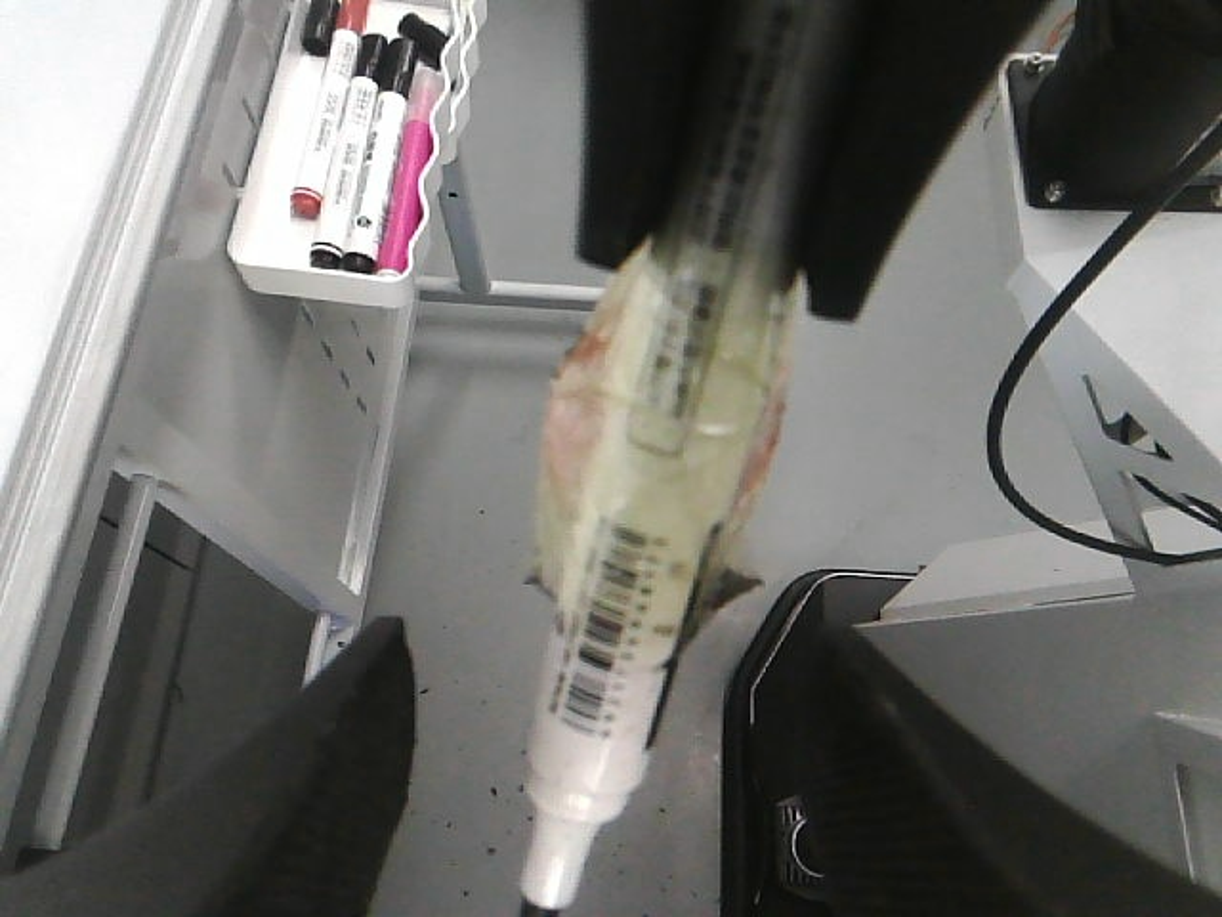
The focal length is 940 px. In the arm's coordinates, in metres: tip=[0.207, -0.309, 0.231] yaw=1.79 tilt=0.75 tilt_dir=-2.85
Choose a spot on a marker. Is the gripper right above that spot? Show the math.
Marker: at (631, 648)
Spot straight below the gripper: (608, 688)
Offset right in the image ~ 0.003 m
Offset up in the image ~ 0.001 m
Image right, in the arm's axes = (cos(yaw), sin(yaw)) = (cos(1.79), sin(1.79)) = (-0.217, 0.976)
Image up, in the arm's axes = (-sin(yaw), cos(yaw)) = (-0.976, -0.217)
Move = offset right * image right + offset up * image up = 0.003 * (-0.217, 0.976) + 0.001 * (-0.976, -0.217) = (-0.002, 0.003) m
Goal = tip + move = (0.207, -0.309) + (-0.002, 0.003) = (0.205, -0.306) m
Distance to move = sqrt((-0.002)**2 + 0.003**2) = 0.004 m
Lined up (within 0.02 m)? 0.004 < 0.02, so yes
